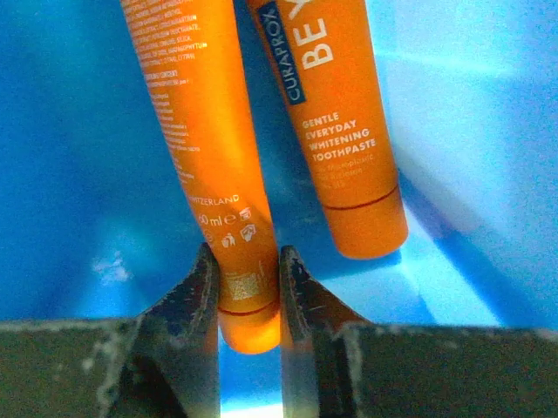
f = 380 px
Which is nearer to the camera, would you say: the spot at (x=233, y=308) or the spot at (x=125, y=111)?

the spot at (x=233, y=308)

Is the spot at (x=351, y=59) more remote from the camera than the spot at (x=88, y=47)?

no

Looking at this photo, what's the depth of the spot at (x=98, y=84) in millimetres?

around 141 millimeters

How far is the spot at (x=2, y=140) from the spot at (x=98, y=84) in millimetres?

around 40 millimeters

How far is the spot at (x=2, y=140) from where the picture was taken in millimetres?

around 124 millimeters

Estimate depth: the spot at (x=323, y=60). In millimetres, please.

around 113 millimeters

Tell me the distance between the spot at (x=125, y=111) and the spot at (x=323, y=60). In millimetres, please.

around 81 millimeters

